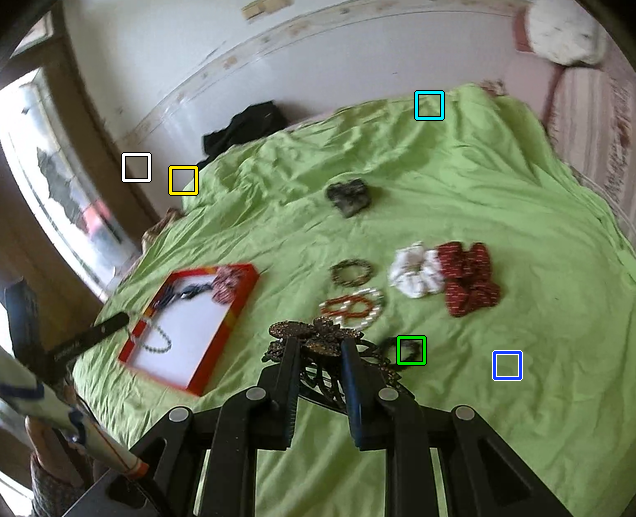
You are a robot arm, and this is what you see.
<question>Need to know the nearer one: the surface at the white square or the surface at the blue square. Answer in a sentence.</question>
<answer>The nearer one is the surface at the blue square.</answer>
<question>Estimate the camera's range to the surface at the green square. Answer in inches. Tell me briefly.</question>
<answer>Depth: 10.6 inches.</answer>
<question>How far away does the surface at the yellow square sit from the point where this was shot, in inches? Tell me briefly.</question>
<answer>Around 45.5 inches.</answer>
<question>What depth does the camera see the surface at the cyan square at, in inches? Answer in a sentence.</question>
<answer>The camera is 20.1 inches from the surface at the cyan square.</answer>
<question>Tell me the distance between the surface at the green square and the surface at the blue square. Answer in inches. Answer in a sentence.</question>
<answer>I get 4.7 inches.</answer>
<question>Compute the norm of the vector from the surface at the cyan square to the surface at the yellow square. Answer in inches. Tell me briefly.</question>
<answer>Looks like 46.1 inches.</answer>
